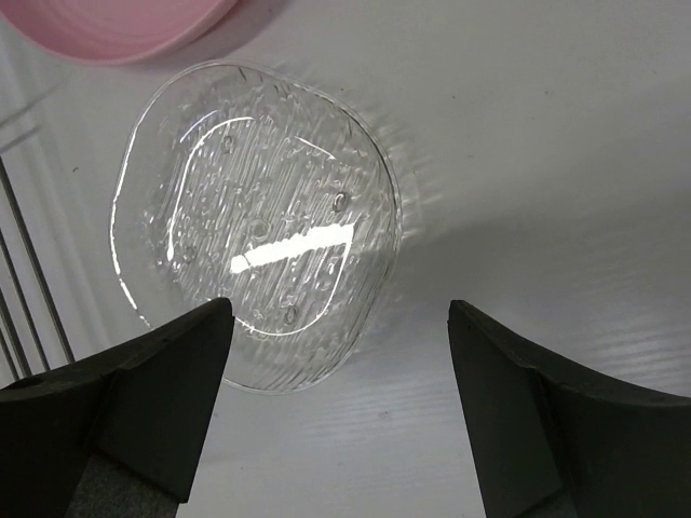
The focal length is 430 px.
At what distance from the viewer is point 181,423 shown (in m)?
0.107

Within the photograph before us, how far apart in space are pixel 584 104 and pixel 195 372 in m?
0.165

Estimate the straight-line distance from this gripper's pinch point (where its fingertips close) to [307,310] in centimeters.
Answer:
6.1

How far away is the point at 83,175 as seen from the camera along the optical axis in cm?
24.1

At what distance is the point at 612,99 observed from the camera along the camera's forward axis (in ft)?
0.514

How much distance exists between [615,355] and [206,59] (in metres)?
0.227

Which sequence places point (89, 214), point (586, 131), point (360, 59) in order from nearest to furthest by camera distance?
point (586, 131) < point (360, 59) < point (89, 214)

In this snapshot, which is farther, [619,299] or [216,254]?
[216,254]

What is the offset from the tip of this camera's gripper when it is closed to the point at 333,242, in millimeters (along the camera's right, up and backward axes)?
(-4, 26, -50)

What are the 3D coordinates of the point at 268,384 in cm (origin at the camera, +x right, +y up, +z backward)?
(-4.5, -6.7, -22.0)

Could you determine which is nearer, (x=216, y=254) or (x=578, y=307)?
(x=578, y=307)

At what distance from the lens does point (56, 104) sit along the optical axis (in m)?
0.241

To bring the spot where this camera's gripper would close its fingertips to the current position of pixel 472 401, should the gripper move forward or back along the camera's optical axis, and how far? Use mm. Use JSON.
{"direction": "back", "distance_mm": 30}

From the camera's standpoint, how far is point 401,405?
0.653ft

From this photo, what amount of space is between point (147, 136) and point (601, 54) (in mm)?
214

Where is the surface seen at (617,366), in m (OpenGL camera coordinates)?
(0.105, -0.044, -0.168)

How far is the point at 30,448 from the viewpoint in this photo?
5.8 cm

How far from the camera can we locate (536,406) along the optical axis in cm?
7.7

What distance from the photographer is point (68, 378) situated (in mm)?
78

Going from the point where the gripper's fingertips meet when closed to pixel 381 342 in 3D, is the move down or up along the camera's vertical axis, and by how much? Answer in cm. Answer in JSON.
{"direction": "down", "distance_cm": 2.1}

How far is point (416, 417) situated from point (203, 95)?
188 millimetres

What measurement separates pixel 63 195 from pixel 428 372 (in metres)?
0.231

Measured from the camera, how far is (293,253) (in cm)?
20.6

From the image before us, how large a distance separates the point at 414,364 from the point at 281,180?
0.349ft

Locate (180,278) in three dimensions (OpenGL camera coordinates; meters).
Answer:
(-0.094, -0.012, -0.229)

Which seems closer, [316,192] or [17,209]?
[316,192]

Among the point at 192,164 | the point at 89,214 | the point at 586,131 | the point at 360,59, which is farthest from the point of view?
the point at 89,214
